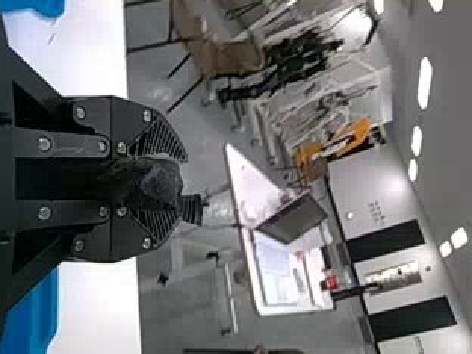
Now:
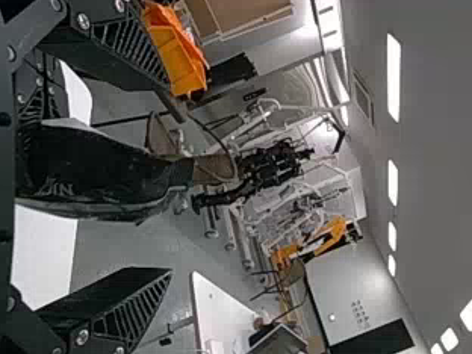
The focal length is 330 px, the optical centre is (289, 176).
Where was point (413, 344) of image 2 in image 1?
[424, 242]
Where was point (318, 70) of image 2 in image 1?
out of view
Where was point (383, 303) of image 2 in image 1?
[400, 205]
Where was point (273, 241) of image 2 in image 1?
[296, 140]
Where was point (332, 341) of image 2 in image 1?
[348, 235]
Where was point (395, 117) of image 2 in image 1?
[436, 6]
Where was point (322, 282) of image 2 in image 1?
[343, 182]
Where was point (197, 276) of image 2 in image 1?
[230, 147]
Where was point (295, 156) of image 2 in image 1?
[323, 48]
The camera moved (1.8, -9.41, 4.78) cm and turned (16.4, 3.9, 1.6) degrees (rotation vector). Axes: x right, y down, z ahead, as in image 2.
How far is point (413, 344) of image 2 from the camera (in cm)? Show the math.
Same point in image 1: (424, 242)
Lens distortion: small
Without the rotation = (424, 242) rotated by (-16.4, -3.9, -1.6) degrees = (414, 342)
Disparity in y = 342 - 344 = -2 px, too small to triangulate
Estimated depth ≈ 800.7 cm
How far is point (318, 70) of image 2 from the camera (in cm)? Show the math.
Same point in image 1: out of view, so can't triangulate
Estimated depth ≈ 539.0 cm
